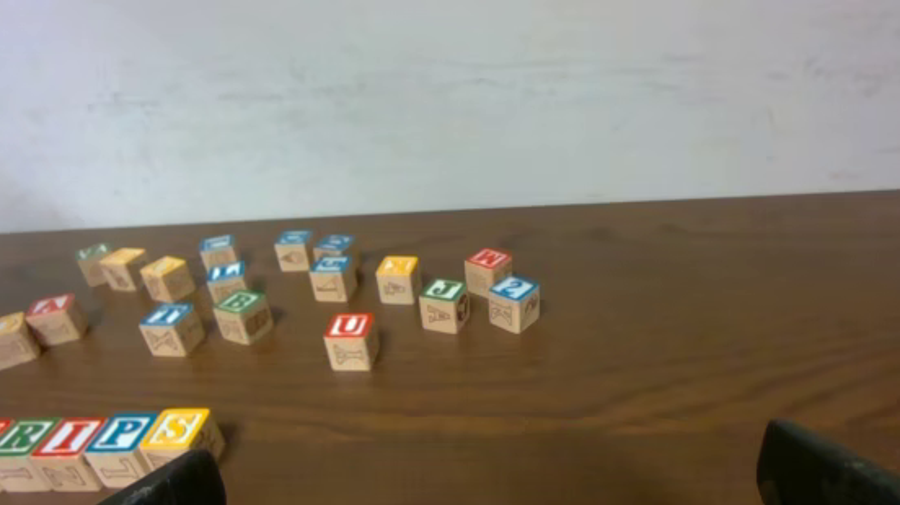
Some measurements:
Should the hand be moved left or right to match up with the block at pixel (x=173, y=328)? left
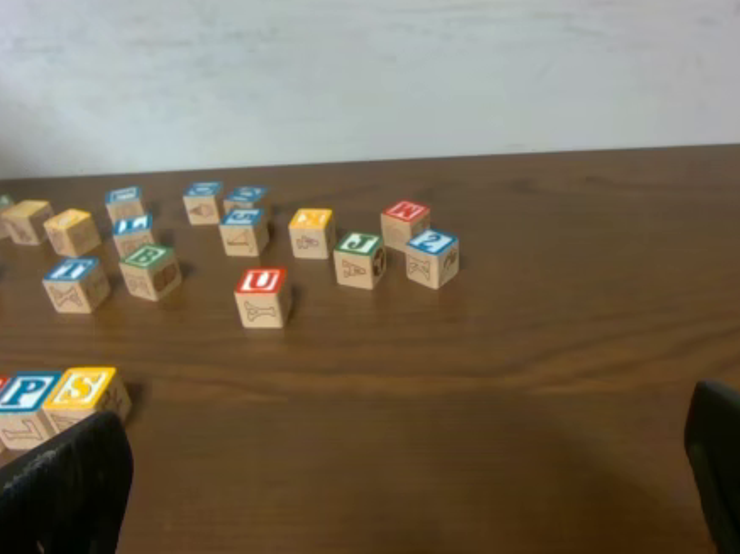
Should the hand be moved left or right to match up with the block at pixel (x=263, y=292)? left
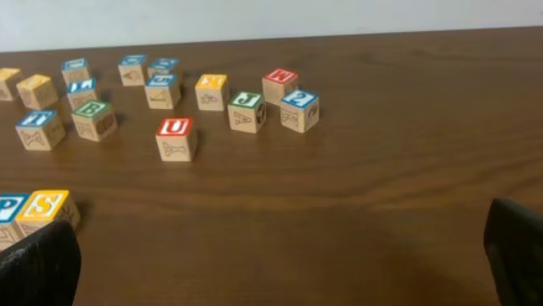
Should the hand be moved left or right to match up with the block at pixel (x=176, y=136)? left
